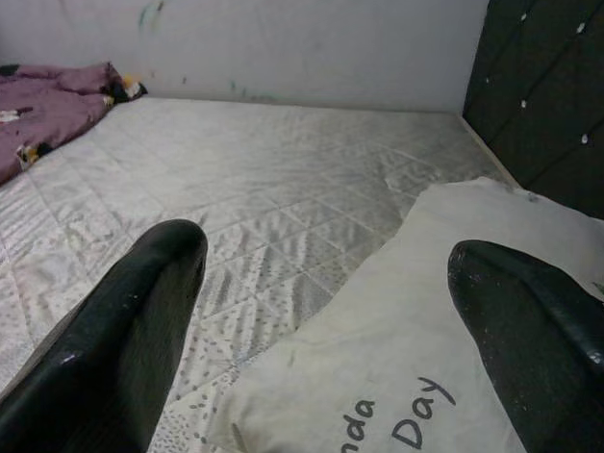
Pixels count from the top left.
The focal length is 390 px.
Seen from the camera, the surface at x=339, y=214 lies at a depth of 84.5cm.
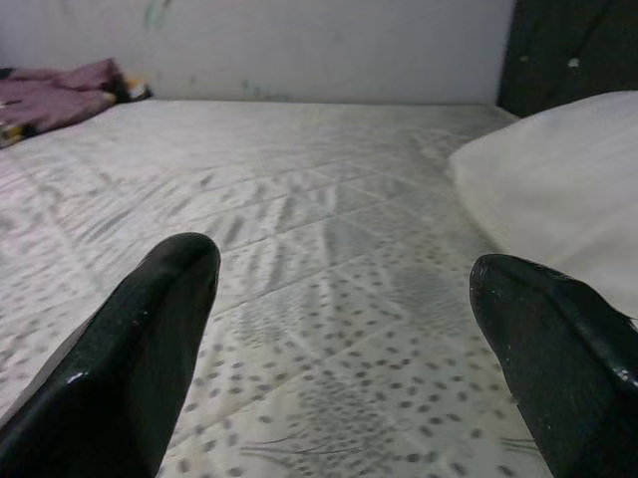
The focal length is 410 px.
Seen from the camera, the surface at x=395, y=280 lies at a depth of 41.6cm.
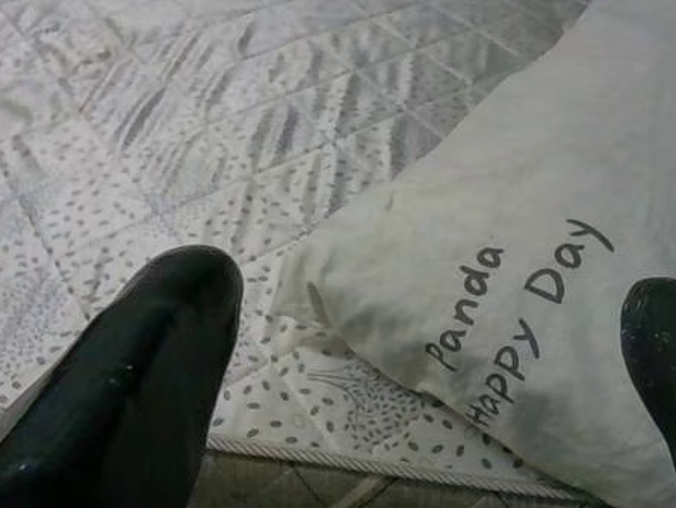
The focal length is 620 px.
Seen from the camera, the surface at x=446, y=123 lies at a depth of 68.7cm.
